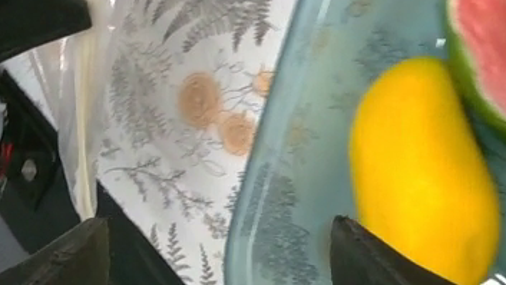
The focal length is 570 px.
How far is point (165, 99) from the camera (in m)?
0.415
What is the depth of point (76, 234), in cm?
12.8
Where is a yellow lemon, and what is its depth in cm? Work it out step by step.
Position in the image: (426, 194)
Opposite edges: (357, 207), (482, 157)
Apparent size = sqrt((482 - 357)**2 + (207 - 157)**2) = 135 px
Physical size ~ 5.9 cm
Depth = focal length * physical size / apparent size = 570 * 5.9 / 135 = 24.9 cm
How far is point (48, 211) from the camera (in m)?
0.512
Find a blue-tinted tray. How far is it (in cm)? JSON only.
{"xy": [369, 13], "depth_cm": 31.5}
